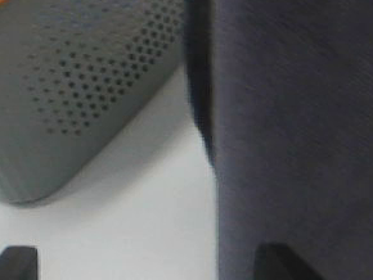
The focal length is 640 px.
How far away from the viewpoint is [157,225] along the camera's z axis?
1.469ft

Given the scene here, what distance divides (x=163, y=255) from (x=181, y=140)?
0.105 m

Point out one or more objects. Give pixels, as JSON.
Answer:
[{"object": "towel", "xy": [360, 71]}]

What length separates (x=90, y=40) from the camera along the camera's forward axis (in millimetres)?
446

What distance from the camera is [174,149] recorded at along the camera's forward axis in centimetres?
49.6

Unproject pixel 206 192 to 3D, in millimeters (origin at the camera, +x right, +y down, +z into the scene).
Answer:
(14, 37, 460)

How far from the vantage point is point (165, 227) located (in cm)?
44.4

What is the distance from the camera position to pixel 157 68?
0.530 m

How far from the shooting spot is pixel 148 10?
487 mm

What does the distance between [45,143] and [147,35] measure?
0.118 meters

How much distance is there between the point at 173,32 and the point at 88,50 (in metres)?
0.102

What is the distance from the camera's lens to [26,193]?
47.5 centimetres

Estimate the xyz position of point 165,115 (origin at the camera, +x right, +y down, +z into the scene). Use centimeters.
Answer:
(-1.7, -2.1, 52.5)

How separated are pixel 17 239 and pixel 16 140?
3.03 inches

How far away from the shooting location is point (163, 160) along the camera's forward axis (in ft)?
1.608
